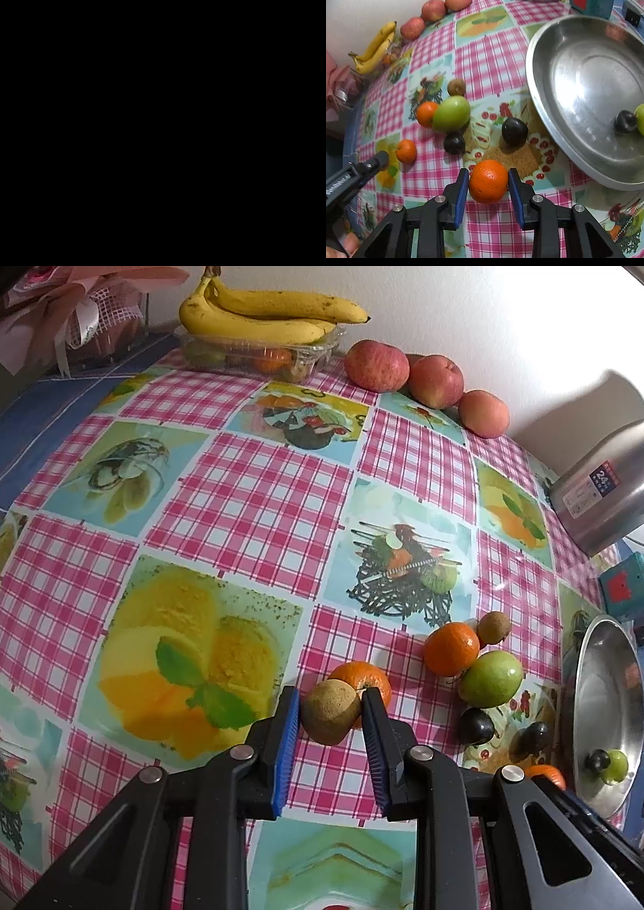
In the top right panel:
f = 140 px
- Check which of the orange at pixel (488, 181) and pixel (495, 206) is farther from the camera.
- Pixel (495, 206), by depth.
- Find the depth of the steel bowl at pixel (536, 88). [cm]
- About 12.6cm.
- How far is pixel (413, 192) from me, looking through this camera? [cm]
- That's 18.9cm.
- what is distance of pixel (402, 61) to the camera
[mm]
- The depth is 309mm.
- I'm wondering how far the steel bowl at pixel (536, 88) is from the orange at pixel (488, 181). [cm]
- I'd say 9.4cm.
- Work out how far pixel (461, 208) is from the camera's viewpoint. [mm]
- Roughly 73mm.
